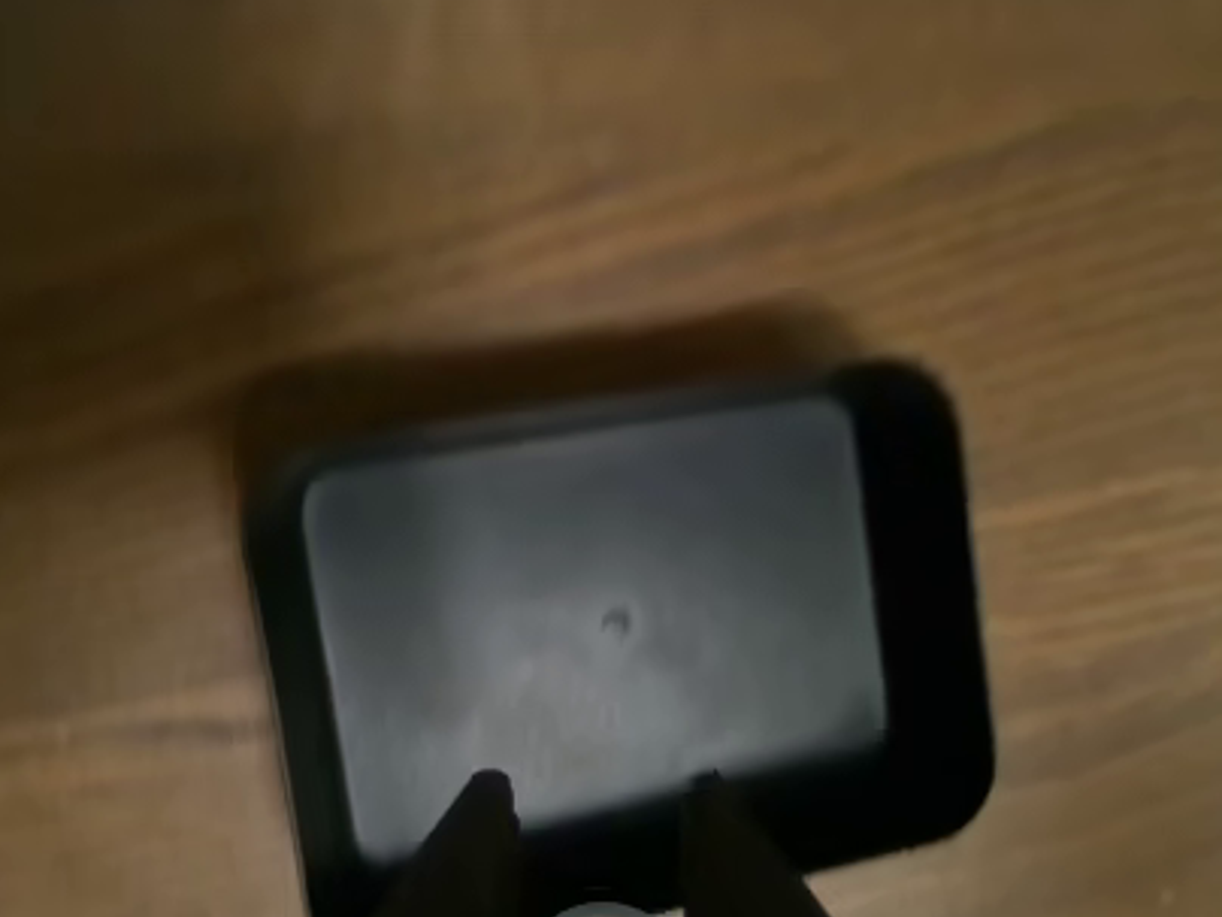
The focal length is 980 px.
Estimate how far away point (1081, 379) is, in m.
0.318
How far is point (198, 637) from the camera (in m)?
0.260
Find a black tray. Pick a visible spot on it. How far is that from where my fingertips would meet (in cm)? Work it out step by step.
Where the fingertips would meet: at (598, 831), depth ≈ 9.6 cm
Black tray: at (621, 597), depth ≈ 28.3 cm
Ahead = object depth - fingertip depth = 28.3 - 9.6 = 18.7 cm
Right of the fingertips ≈ 0.7 cm
Down from the fingertips ≈ 0.1 cm
Distance = √(ahead² + right² + down²) = √(18.7² + 0.7² + 0.1²) = 18.7 cm
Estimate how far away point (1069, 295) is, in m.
0.316
